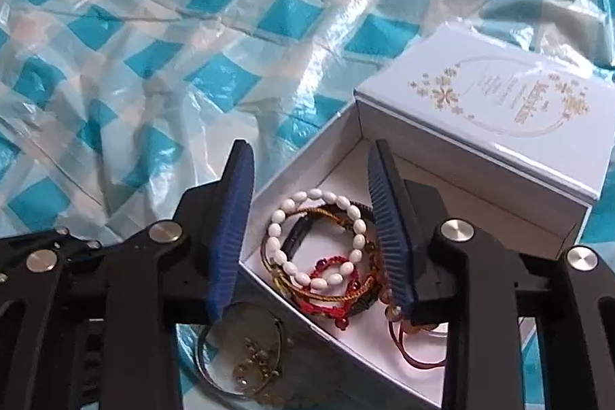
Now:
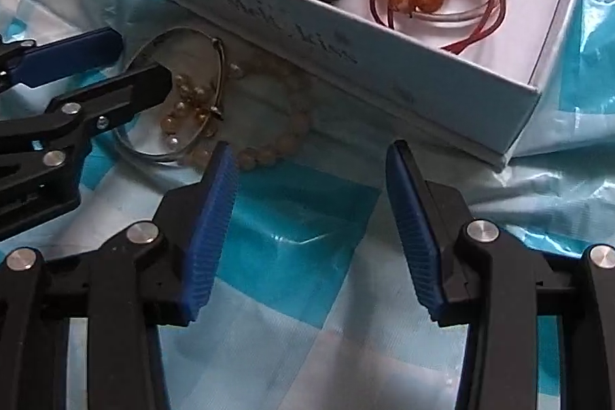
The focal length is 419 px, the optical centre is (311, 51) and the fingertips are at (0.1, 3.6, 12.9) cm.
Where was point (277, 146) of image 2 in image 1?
[315, 398]
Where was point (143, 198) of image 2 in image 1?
out of view
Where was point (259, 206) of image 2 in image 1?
out of view
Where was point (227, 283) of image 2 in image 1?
out of view
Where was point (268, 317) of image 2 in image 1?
out of view
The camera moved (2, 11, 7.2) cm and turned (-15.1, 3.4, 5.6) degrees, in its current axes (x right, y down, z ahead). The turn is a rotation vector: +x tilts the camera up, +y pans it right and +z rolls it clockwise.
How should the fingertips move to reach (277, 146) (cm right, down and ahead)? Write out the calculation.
Match in image 1: (315, 398)
Lens distortion: too large to triangulate
Depth by eye ≈ 15.6 cm
Right of the camera = (x - centre x) * depth / focal length = (277 - 311) * 15.6 / 419 = -1.3 cm
Down from the camera = (y - centre y) * depth / focal length = (146 - 51) * 15.6 / 419 = 3.5 cm
From the fingertips = (right, down, depth) - fingertips = (-1.3, 3.5, 15.6) - (0.1, 3.6, 12.9) = (-1.4, -0.1, 2.7) cm
Between the fingers? no
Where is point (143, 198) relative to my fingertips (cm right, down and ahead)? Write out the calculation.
Match in image 1: out of view, so can't triangulate
Depth by eye ≈ 15.5 cm
Right of the camera ≈ -6.9 cm
Down from the camera ≈ 6.0 cm
From the fingertips = (right, down, depth) - fingertips = (-6.9, 6.0, 15.5) - (0.1, 3.6, 12.9) = (-7.0, 2.4, 2.6) cm
Between the fingers? no
